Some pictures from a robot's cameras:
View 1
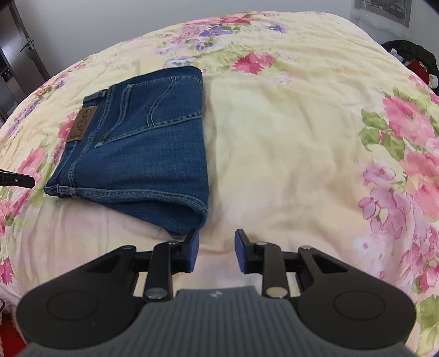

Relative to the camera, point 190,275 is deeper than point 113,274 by 10.6 cm.
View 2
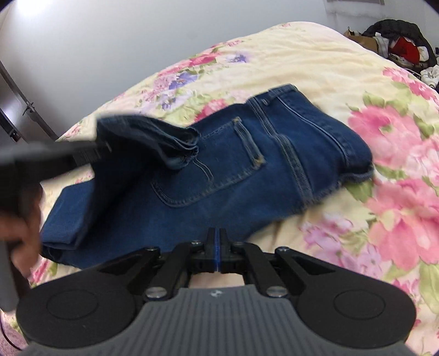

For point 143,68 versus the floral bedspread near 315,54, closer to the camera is the floral bedspread near 315,54.
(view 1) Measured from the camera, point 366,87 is 26.1 cm away.
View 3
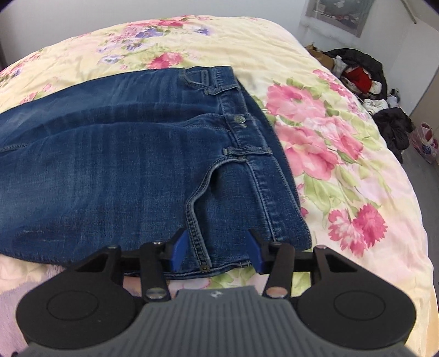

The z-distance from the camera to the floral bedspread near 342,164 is 27.0 cm.
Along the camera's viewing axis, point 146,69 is 39.4 cm out.
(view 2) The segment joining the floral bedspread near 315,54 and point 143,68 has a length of 170.9 cm.
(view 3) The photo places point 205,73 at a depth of 36.5 cm.
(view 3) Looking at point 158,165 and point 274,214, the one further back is point 158,165.
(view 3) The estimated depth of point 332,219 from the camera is 22.0 cm.
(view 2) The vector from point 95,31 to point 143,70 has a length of 68.3 cm.
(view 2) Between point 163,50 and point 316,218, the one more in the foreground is point 316,218.
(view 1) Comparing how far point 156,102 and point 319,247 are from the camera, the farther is point 156,102.
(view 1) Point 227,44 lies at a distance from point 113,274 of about 50.0 cm.
